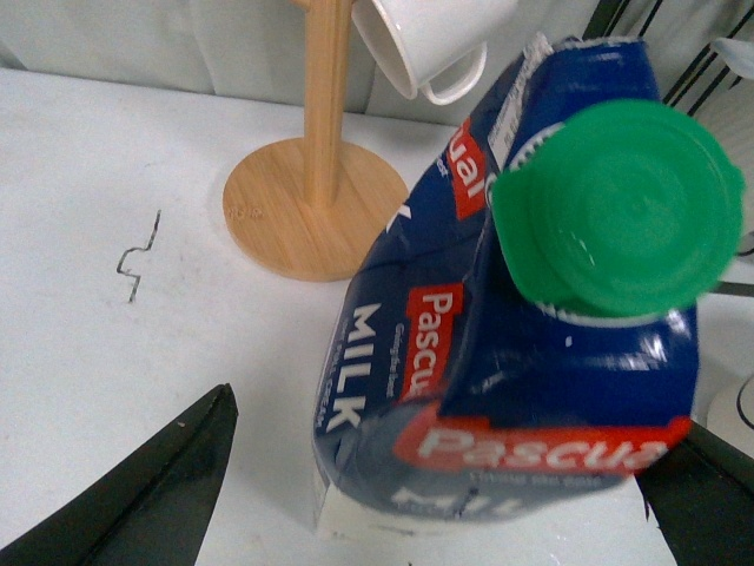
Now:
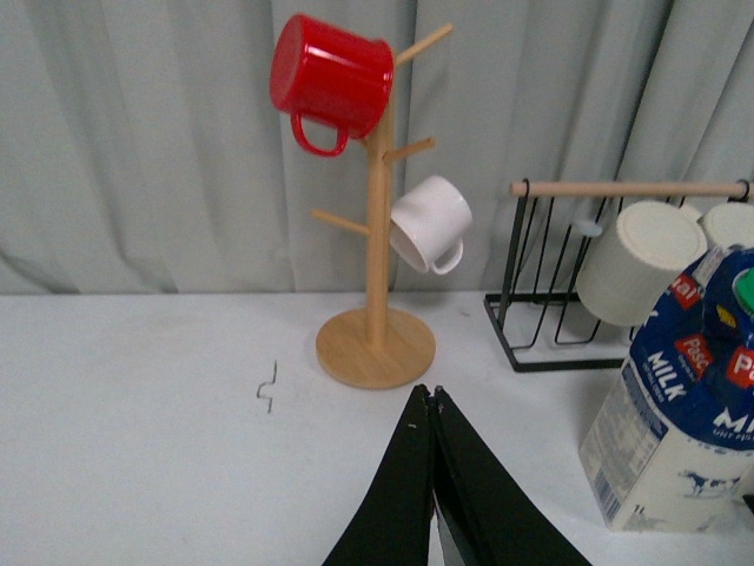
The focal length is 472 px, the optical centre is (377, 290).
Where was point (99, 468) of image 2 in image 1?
out of view
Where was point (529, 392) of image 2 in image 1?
hidden
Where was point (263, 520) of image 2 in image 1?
hidden
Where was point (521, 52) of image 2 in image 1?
out of view
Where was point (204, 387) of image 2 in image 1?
[35, 243]
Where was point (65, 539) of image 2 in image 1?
out of view
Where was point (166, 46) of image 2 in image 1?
out of view
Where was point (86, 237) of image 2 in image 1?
out of view
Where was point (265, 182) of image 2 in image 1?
out of view
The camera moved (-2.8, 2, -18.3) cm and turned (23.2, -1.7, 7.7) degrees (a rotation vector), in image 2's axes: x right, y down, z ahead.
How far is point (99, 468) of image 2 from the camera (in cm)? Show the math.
Same point in image 1: out of view, so can't triangulate
Estimated depth ~ 38.0 cm
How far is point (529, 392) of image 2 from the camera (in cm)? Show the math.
Same point in image 1: hidden, so can't triangulate
Estimated depth ~ 46.3 cm
